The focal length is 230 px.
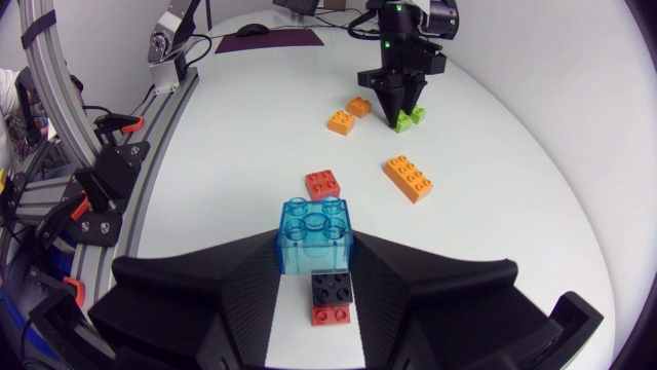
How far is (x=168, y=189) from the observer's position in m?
0.26

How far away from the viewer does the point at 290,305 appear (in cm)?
18.9

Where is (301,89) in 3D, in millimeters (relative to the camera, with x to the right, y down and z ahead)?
(-37, -168, 451)

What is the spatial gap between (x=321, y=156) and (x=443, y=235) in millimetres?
193

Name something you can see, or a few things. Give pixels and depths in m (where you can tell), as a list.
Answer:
- black brick [331, 286]: 0.170 m
- clear blue brick [315, 235]

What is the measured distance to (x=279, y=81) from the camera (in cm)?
47.1

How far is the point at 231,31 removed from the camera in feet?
2.65

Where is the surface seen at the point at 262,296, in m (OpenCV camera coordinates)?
(-0.022, 0.047, 0.079)

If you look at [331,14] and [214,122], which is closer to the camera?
[214,122]

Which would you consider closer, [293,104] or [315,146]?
[315,146]

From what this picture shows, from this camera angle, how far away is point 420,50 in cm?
26.6

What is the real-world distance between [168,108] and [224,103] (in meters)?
0.11

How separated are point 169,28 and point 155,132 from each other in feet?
0.66

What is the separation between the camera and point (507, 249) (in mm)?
233

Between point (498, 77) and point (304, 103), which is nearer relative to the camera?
point (304, 103)

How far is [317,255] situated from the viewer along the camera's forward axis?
0.300 ft

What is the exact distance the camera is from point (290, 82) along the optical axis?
47.2 cm

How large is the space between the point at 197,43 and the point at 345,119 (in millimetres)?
742
